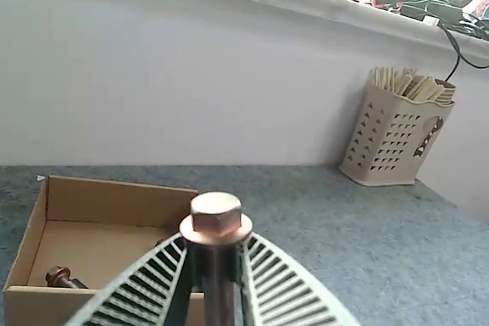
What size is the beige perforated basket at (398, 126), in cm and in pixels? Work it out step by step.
True size ≈ 15.3 cm
Edge pixels: (379, 184), (409, 99)
Apparent size = √((409 − 379)² + (184 − 99)²) = 90 px
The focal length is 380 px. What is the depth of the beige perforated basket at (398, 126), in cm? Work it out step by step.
Depth = focal length × true size / apparent size = 380 × 15.3 / 90 = 64.6 cm
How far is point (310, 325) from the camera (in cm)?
8.6
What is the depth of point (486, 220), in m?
1.010
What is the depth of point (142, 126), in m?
0.504
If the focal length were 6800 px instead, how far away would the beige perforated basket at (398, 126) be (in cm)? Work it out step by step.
Depth = focal length × true size / apparent size = 6800 × 15.3 / 90 = 1156.0 cm
